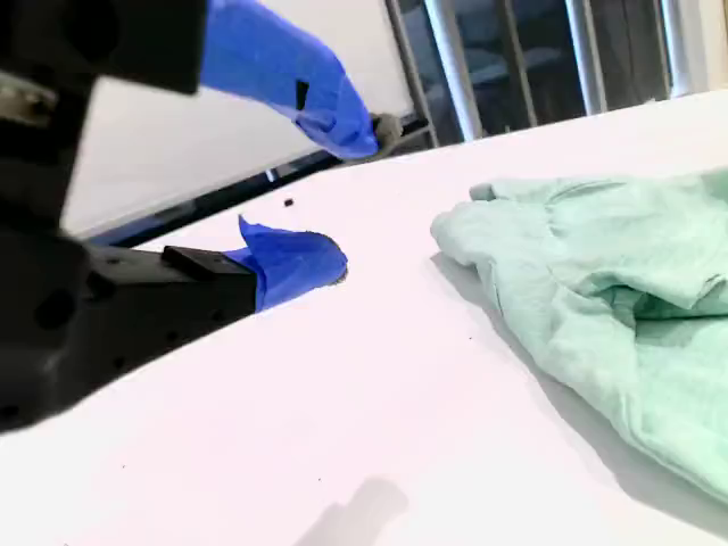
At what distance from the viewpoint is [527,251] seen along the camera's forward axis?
0.168 m

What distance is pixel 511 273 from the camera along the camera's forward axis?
15.3 centimetres

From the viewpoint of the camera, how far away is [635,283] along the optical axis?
0.384 feet

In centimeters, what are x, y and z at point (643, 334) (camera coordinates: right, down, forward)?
(7.3, 1.5, 11.8)

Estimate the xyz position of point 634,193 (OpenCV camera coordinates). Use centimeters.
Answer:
(11.5, -3.7, 19.2)

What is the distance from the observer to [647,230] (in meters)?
0.158

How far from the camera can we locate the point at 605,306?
12.2 centimetres

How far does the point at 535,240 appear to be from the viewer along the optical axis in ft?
0.588

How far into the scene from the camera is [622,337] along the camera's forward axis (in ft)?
0.367

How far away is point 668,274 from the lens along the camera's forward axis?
11.7 centimetres

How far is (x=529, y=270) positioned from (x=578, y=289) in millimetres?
26

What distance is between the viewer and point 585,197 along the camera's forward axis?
0.692 feet

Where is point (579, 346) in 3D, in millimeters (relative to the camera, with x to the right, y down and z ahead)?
(52, 17, 110)
